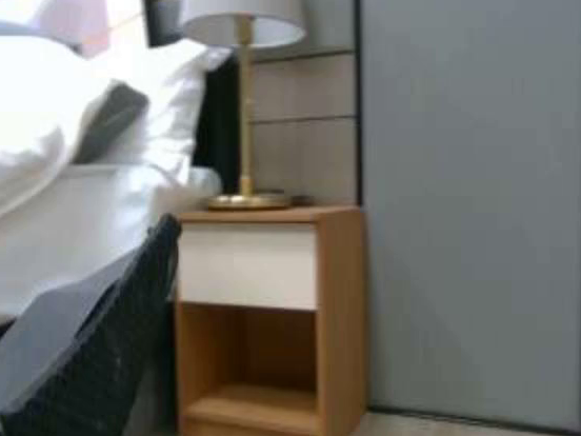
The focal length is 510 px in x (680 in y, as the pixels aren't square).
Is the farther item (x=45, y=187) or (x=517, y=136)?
(x=517, y=136)

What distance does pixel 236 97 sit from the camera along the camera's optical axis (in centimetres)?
149.4

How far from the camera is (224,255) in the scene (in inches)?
46.89

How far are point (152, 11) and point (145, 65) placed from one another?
25.5 cm

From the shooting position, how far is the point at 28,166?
0.93 m

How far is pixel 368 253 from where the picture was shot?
136.3 centimetres

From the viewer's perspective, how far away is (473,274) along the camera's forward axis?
1243 mm

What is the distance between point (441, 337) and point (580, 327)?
33.9cm

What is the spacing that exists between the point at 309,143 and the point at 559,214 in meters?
0.66

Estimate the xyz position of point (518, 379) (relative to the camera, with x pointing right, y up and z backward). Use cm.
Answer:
(57.0, -30.4, -120.8)

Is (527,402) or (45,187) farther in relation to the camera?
(527,402)

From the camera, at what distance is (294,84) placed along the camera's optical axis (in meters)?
1.42

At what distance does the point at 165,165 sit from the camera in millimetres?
1266

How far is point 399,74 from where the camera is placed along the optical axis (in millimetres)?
1299

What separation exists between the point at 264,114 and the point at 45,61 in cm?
55.4

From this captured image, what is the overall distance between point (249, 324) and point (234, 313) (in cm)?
5.9

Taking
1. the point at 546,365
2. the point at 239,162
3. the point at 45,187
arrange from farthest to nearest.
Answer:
the point at 239,162 > the point at 546,365 > the point at 45,187

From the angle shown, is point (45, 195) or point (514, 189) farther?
point (514, 189)

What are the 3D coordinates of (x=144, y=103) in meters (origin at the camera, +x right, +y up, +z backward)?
(-0.352, 0.208, -1.323)

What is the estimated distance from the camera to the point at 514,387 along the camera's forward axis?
3.980 ft

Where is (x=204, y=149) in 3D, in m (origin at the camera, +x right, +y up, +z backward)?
(-0.241, 0.147, -1.520)

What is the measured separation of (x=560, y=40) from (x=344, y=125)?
0.55 metres

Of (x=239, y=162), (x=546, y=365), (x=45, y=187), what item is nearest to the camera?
(x=45, y=187)
